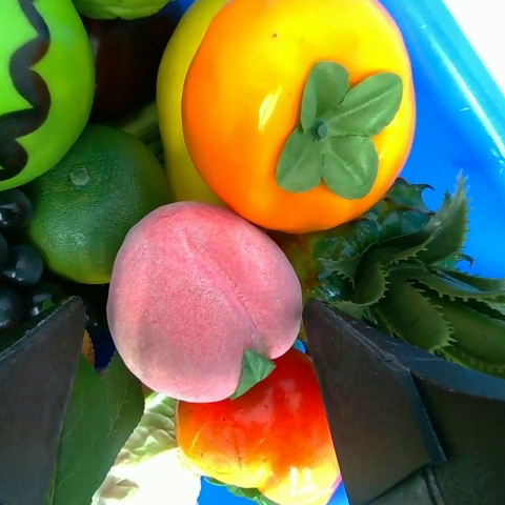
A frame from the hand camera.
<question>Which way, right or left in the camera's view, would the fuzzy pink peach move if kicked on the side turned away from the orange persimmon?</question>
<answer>right</answer>
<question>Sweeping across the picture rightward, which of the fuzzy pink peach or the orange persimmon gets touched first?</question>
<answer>the fuzzy pink peach</answer>
